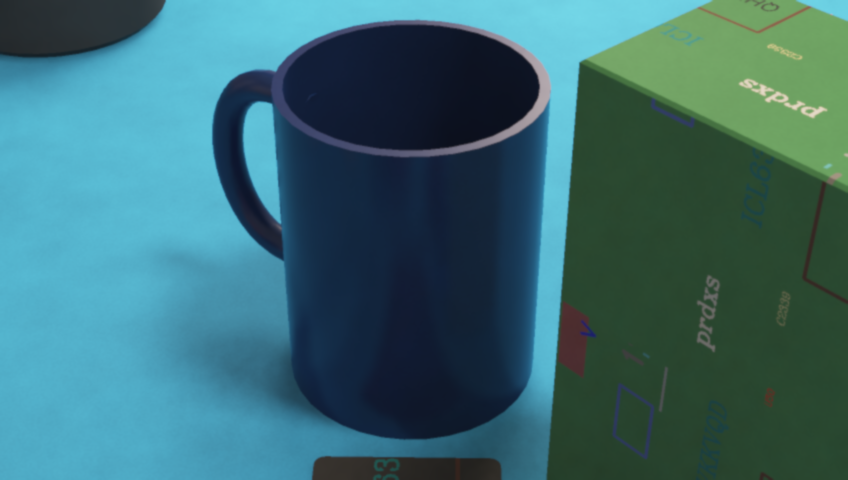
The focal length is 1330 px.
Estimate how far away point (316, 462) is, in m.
0.383
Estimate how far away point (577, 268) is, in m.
0.302
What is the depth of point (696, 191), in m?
0.264
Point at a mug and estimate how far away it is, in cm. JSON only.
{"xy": [399, 226], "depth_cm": 34.7}
